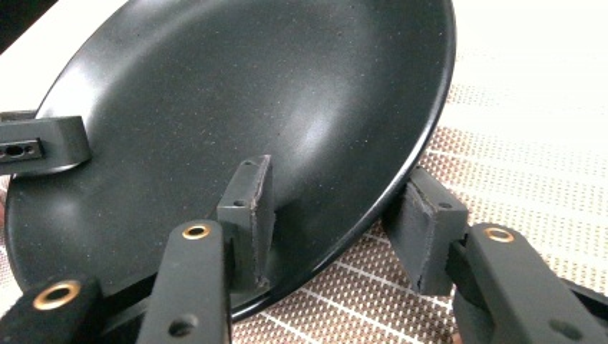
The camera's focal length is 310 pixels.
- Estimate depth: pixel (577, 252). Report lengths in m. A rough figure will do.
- 0.09 m
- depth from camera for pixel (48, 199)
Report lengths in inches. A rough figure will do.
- 6 in
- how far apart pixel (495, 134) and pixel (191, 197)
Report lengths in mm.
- 115 mm
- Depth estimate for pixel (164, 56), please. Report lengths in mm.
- 193 mm
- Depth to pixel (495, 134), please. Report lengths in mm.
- 111 mm
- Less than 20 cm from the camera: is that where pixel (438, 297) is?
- yep
